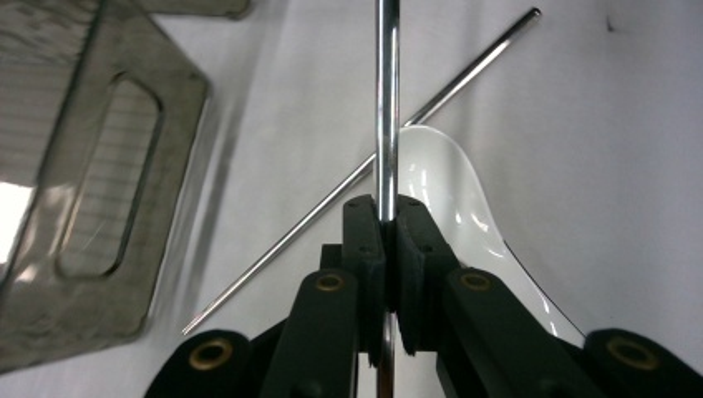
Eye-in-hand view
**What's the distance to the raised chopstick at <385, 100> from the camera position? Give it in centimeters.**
8.9cm.

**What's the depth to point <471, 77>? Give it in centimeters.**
18.6cm.

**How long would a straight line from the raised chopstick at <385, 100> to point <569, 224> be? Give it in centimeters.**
12.3cm.

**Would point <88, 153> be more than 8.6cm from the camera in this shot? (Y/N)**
Y.

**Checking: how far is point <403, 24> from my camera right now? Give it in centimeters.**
19.8cm.

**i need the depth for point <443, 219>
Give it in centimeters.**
16.0cm.

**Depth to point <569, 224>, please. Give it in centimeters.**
16.3cm.

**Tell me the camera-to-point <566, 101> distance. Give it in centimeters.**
17.6cm.

